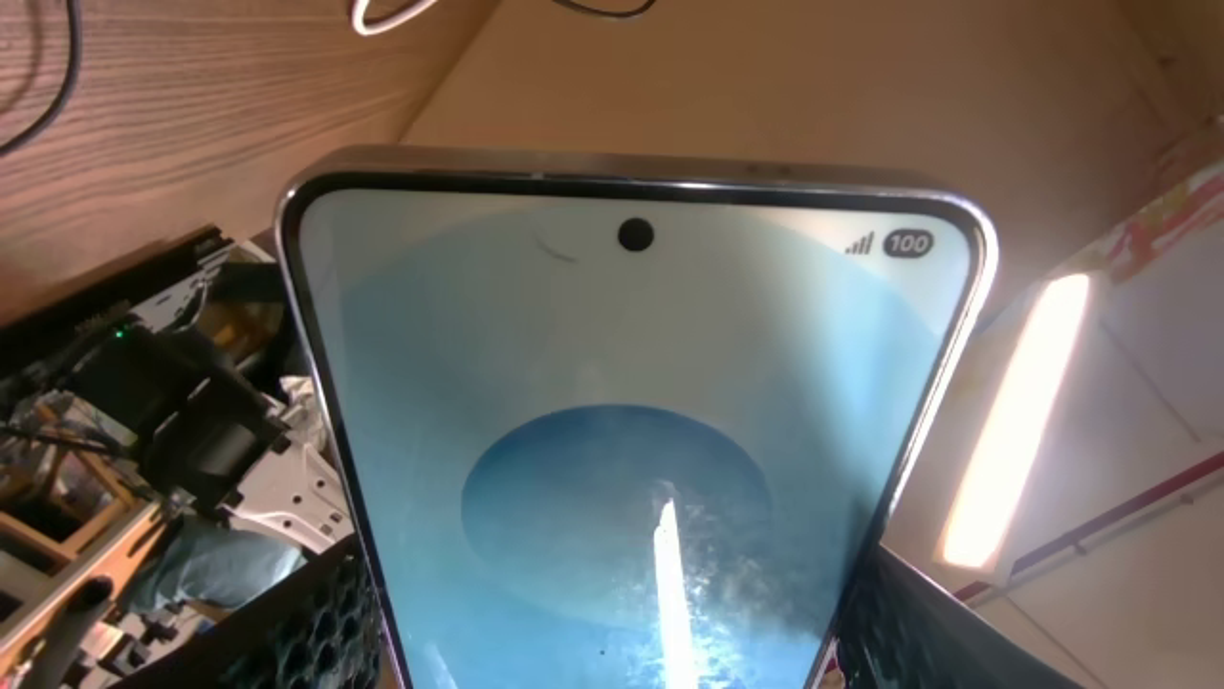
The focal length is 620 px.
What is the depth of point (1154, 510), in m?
2.11
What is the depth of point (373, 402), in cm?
7.2
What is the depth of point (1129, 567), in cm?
211.1
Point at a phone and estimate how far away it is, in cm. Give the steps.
Location: (635, 343)
Edge pixels: (328, 414), (922, 436)
Size in pixels = √((922 − 328)² + (436 − 414)²) = 594 px
Real size ≈ 7.0 cm
Depth = focal length × real size ÷ size in pixels = 620 × 7.0 ÷ 594 = 7.3 cm
